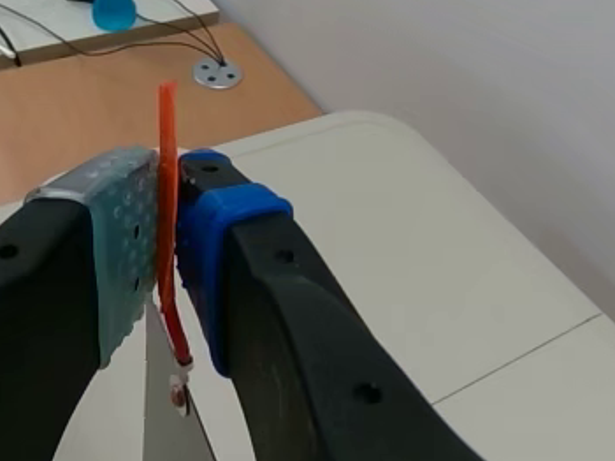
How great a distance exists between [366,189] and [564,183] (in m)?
0.231

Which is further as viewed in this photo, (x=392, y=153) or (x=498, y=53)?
(x=498, y=53)

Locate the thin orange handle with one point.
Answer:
(167, 138)

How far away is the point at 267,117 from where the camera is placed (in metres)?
0.951

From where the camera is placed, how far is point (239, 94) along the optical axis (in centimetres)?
97.4

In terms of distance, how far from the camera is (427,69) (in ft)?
2.599

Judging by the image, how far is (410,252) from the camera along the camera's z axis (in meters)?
0.548

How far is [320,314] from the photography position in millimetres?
78

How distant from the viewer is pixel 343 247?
54.0 cm

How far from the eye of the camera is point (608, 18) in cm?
59.7

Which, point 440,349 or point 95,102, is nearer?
point 440,349

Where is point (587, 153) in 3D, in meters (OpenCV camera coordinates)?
(0.260, -0.072, 0.664)

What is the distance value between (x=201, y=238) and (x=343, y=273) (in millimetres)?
419

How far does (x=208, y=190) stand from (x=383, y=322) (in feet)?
1.327

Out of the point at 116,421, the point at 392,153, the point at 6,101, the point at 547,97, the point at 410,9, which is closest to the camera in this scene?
the point at 116,421

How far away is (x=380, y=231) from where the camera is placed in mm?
557

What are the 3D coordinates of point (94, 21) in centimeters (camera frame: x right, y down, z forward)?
(-32.9, -32.1, 101.3)

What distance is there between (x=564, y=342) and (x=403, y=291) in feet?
0.385
